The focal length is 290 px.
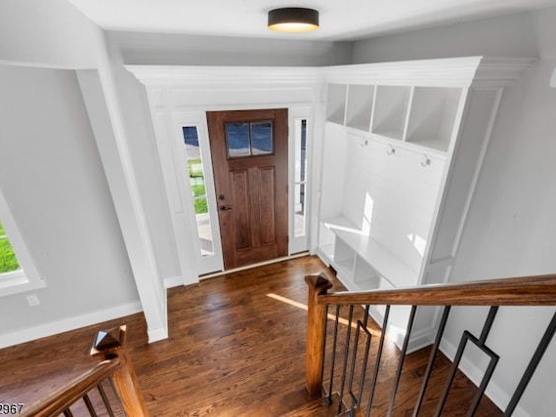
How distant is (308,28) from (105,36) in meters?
1.62

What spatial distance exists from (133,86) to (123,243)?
1.41 metres

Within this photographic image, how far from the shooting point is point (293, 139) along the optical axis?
3.27 m

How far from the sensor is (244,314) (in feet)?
9.83

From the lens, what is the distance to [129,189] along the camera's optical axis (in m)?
2.23

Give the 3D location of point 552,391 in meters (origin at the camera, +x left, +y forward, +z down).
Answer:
(-1.69, 1.76, 1.13)

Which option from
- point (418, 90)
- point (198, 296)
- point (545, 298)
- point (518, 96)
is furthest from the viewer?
point (198, 296)

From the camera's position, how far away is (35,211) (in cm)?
239

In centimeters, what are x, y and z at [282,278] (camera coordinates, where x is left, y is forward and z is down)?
(-6, 350, 84)

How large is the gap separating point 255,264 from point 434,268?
2.13m

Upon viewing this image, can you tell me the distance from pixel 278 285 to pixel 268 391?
1261 millimetres

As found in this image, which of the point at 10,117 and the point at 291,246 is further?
the point at 291,246

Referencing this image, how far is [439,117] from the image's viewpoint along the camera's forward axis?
7.25ft

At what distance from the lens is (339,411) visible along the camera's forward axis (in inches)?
66.1

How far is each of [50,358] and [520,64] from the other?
404 centimetres

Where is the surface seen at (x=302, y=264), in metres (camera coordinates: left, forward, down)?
(-0.32, 3.76, 0.72)

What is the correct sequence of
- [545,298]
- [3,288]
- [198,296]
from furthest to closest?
[198,296] → [3,288] → [545,298]

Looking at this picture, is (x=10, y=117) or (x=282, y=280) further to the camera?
(x=282, y=280)

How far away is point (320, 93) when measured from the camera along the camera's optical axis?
3124 millimetres

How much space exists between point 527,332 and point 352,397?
131 cm

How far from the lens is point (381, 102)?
2.45 metres

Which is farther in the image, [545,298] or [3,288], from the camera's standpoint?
[3,288]

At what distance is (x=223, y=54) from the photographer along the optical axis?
8.86 feet
